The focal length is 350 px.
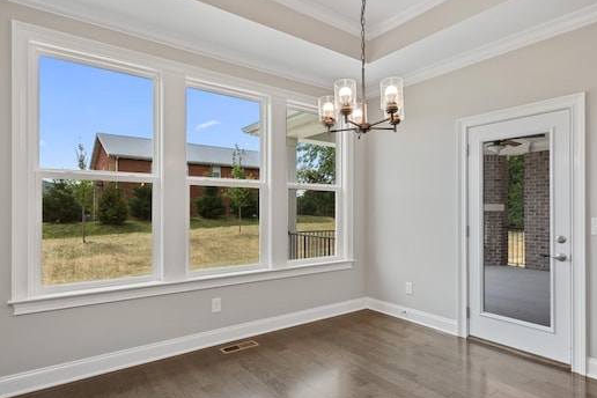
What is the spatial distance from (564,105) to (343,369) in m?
2.78

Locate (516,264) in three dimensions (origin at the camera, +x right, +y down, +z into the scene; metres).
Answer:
(1.97, 0.59, 3.17)

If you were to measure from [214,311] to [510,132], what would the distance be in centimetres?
320

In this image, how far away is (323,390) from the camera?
2485 millimetres

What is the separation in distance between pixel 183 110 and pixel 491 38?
284 centimetres

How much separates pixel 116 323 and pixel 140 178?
120 cm

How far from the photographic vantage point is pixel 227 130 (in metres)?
3.57

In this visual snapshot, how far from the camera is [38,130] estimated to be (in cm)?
258

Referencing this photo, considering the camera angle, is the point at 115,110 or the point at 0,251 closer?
the point at 0,251

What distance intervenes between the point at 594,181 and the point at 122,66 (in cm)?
389

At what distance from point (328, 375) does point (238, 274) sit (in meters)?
1.26

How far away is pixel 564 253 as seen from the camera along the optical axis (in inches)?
113

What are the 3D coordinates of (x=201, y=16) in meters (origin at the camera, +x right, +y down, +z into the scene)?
(-0.77, -1.45, 2.80)

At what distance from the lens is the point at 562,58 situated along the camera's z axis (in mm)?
2886

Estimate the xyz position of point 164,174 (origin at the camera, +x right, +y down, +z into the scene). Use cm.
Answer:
(-118, -22, 308)

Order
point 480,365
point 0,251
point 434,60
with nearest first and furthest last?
point 0,251, point 480,365, point 434,60

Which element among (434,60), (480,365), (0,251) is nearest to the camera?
(0,251)

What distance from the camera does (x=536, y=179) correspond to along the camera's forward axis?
3.06 meters

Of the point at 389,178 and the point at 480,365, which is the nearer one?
the point at 480,365

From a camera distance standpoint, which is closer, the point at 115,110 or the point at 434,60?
the point at 115,110

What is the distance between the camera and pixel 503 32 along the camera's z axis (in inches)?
120

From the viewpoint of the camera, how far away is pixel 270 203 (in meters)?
3.74

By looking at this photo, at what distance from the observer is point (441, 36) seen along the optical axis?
3.11 m
